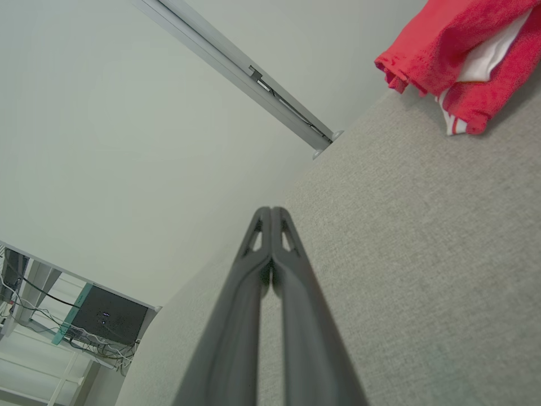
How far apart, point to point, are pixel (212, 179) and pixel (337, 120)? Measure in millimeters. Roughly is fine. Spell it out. Three hundred eighty millimetres.
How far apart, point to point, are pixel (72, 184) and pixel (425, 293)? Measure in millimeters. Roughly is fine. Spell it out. Nine hundred sixty-nine millimetres.
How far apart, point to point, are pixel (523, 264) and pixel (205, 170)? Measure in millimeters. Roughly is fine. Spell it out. Seven hundred twenty-nine millimetres.
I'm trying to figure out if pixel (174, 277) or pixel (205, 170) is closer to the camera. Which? Pixel (205, 170).
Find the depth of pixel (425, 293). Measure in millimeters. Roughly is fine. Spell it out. One hundred seventy-three millimetres.
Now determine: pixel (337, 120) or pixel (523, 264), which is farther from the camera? Pixel (337, 120).
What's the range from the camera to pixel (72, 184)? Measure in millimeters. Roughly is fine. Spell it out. Eight hundred thirty-four millimetres.
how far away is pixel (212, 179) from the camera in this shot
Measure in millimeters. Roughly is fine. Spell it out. Seven hundred ninety-nine millimetres.
